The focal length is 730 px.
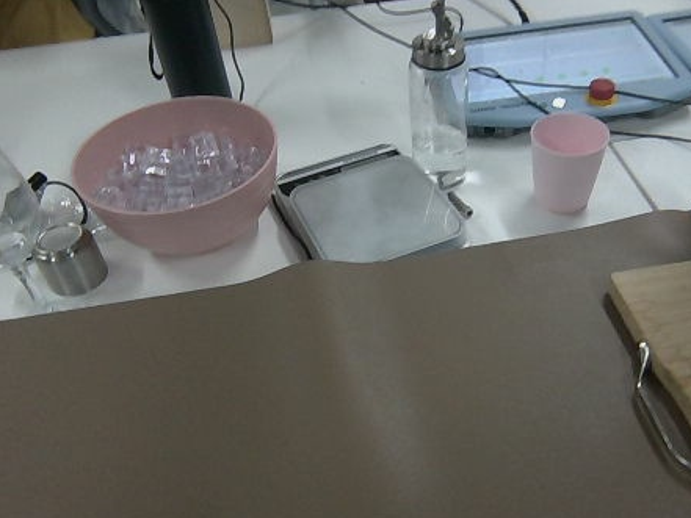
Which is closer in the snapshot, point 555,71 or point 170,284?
point 170,284

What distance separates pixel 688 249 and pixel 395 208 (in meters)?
0.28

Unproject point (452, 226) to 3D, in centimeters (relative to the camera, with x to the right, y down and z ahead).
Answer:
(10.1, -3.1, 68.3)

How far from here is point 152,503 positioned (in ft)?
1.43

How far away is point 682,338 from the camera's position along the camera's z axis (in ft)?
1.51

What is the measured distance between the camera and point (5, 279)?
29.09 inches

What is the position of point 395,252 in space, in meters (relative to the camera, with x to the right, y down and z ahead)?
(0.046, -0.006, 0.665)

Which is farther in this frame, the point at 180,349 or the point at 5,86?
the point at 5,86

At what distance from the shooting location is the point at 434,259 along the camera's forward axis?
0.56 m

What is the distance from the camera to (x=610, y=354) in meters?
0.48

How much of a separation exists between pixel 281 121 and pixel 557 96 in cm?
33.6

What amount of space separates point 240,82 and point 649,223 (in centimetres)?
62.1

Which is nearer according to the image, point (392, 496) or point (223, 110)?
point (392, 496)

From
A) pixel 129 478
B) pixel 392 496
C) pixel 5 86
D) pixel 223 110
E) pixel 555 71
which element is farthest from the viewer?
pixel 5 86

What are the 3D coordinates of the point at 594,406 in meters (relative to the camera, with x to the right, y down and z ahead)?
(0.158, 0.093, 0.450)

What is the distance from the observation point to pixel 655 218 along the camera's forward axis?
56.2 cm

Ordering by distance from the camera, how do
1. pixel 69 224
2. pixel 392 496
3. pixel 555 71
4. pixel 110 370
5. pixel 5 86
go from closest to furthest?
pixel 392 496, pixel 110 370, pixel 69 224, pixel 555 71, pixel 5 86

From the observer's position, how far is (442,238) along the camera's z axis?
67.1cm

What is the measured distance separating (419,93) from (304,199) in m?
0.15

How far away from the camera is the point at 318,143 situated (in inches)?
34.40

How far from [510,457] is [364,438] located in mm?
90

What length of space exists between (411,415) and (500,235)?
1.025 ft

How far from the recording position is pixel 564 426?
1.451ft
